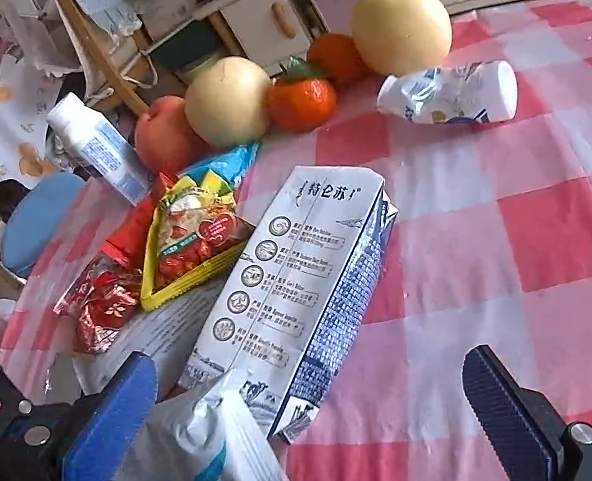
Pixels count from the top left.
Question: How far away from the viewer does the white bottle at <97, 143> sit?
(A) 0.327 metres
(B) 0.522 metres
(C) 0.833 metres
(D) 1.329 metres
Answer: A

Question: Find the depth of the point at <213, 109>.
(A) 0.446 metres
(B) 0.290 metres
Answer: B

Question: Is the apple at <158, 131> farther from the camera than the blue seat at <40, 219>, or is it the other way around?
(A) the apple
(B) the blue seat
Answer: B

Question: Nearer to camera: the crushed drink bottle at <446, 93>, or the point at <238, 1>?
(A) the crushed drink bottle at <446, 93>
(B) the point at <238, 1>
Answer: A

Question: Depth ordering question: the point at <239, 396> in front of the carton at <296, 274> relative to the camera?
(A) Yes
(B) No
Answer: A

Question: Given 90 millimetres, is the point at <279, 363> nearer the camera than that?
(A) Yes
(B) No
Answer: B

